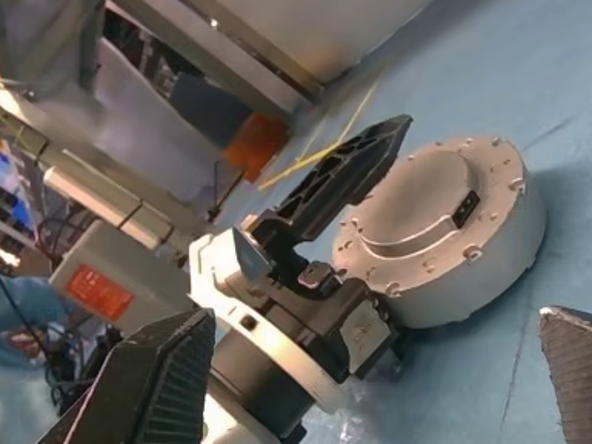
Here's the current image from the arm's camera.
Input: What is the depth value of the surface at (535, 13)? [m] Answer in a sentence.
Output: From the lens, the surface at (535, 13) is about 0.429 metres away.
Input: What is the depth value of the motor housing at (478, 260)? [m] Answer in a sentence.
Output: From the lens, the motor housing at (478, 260) is about 0.231 metres away.
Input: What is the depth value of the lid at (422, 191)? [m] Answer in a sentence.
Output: From the lens, the lid at (422, 191) is about 0.269 metres away.
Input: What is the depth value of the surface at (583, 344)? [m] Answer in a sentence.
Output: From the lens, the surface at (583, 344) is about 0.087 metres away.
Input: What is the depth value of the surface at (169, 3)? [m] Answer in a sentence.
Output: From the lens, the surface at (169, 3) is about 0.985 metres away.
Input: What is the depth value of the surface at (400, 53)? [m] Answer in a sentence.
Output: From the lens, the surface at (400, 53) is about 0.683 metres away.
